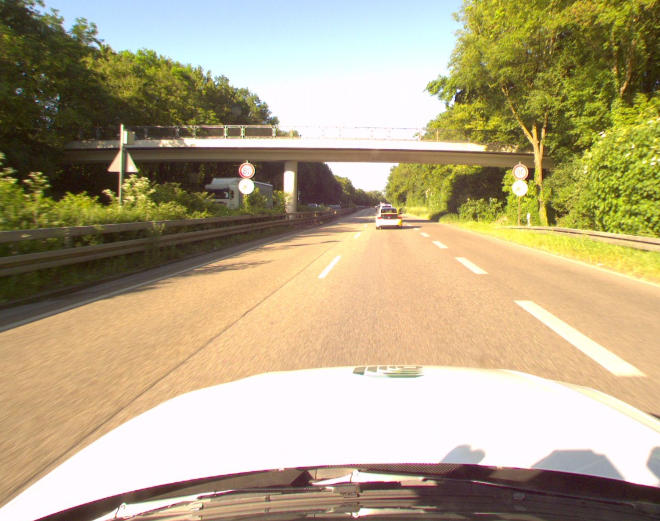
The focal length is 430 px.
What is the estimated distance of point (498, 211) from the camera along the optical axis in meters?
36.3

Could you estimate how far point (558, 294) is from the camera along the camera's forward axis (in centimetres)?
706

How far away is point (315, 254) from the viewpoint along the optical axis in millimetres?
14318

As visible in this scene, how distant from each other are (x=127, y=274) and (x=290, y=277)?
3905 millimetres

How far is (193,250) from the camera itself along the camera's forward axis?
14491 mm

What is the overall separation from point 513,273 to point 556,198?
12341mm

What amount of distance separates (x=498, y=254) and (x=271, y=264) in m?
7.00

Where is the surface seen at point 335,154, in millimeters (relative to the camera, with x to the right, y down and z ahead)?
(561, -8052, 32246)

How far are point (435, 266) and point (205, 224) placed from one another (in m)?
9.09

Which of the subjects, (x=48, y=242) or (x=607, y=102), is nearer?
(x=48, y=242)

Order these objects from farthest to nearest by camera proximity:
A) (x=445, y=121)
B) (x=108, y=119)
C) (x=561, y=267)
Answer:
(x=445, y=121), (x=108, y=119), (x=561, y=267)

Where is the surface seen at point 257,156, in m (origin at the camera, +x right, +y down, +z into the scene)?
(-5.46, -8.01, 33.06)

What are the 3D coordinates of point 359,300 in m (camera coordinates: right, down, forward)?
(0.53, 0.64, 7.19)

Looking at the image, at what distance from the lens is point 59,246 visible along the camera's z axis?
352 inches

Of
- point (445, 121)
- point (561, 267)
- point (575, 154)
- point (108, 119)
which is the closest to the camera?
point (561, 267)

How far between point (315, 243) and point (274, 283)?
30.7 ft

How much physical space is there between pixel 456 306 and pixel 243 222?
15563 mm

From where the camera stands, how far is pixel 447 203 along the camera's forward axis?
1718 inches

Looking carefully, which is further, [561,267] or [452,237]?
[452,237]

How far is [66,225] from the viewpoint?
1016 cm

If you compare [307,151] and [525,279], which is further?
[307,151]

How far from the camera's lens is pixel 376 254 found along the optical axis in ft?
45.9

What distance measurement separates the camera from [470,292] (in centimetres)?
761
